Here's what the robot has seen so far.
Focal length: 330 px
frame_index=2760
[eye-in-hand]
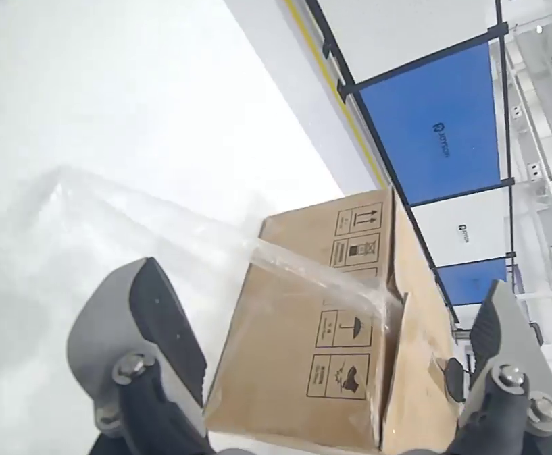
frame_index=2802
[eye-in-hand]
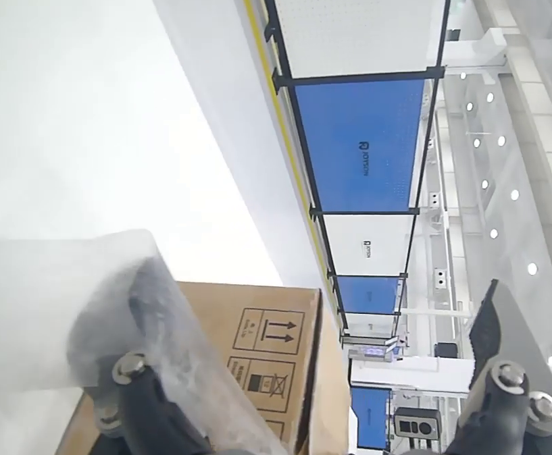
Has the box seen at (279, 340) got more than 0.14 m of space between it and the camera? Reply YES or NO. YES
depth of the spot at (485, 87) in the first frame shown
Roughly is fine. Looks like 2.2 m.
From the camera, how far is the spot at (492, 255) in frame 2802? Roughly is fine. Roughly 7.2 m from the viewpoint.
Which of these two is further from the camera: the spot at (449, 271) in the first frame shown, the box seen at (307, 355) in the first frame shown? I'd go with the spot at (449, 271) in the first frame shown.
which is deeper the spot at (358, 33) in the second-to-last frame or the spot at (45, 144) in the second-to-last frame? My answer is the spot at (358, 33) in the second-to-last frame.
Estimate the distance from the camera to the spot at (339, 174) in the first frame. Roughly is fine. The depth is 2.3 m.
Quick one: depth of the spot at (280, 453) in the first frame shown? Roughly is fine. Looks like 0.3 m.
